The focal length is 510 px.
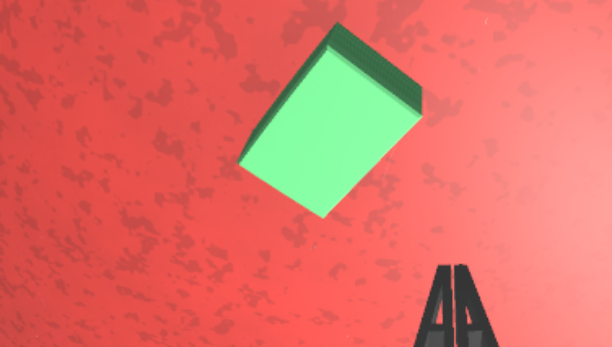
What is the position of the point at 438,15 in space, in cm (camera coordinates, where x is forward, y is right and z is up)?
(17.0, 4.6, 5.6)

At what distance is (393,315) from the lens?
0.882 feet

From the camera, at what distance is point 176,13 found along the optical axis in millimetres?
190

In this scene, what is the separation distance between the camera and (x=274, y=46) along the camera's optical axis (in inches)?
7.47

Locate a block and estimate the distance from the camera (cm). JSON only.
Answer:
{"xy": [332, 122], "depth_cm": 17.5}

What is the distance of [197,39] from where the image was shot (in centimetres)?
19.4

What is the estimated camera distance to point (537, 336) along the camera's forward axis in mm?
265

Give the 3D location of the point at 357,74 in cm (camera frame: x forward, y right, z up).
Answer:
(16.3, 1.6, 3.2)

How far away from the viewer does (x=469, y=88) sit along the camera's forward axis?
0.184 metres

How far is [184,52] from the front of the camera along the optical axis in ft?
0.652

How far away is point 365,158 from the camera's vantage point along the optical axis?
7.15 inches
